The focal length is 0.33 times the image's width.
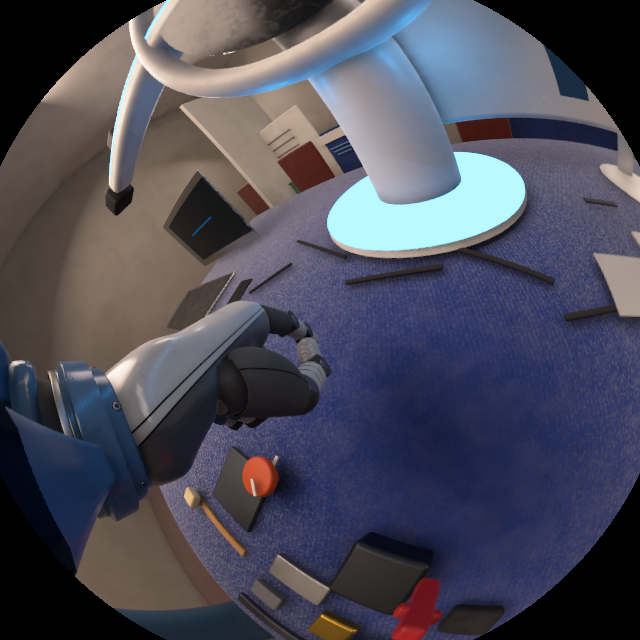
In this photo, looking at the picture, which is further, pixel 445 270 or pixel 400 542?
pixel 445 270

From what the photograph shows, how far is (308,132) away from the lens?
187.7 centimetres

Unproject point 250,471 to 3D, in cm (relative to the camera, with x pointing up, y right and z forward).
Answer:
(-22.8, -10.5, 25.4)

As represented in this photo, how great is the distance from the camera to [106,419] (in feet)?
0.119

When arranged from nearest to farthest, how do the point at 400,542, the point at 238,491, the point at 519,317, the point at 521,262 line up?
the point at 400,542, the point at 519,317, the point at 521,262, the point at 238,491

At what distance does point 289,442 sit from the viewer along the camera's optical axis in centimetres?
30.5

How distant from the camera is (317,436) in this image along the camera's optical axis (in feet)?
0.946

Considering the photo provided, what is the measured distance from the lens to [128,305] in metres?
1.927

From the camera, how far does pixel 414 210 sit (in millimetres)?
416

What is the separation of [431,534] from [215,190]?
4.016 ft

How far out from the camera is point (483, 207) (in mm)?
304

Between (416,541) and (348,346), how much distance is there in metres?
0.313

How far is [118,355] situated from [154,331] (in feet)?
2.020

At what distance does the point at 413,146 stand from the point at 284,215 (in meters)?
0.864

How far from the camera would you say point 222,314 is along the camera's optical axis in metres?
0.120

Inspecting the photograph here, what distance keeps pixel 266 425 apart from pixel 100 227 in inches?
125.91

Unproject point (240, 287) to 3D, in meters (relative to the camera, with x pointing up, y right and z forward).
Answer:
(0.122, -0.298, 0.759)

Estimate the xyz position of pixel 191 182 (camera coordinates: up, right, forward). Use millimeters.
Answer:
(667, -624, 756)

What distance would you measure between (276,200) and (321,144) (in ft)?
3.022

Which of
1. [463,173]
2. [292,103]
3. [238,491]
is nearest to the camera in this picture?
[238,491]

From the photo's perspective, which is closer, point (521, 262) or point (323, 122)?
point (521, 262)

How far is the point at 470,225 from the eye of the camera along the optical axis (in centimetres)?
30.2

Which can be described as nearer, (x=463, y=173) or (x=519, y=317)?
(x=519, y=317)
